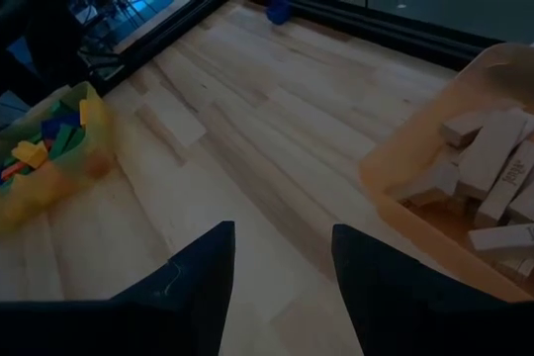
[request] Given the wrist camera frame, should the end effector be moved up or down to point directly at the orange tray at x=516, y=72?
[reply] up
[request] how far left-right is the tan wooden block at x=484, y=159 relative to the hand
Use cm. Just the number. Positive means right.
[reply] 16.3
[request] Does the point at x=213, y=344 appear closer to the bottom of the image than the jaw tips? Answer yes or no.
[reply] yes
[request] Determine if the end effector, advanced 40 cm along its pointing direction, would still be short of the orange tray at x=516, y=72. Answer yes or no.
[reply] no
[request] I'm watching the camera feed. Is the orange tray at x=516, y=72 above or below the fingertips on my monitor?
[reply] above
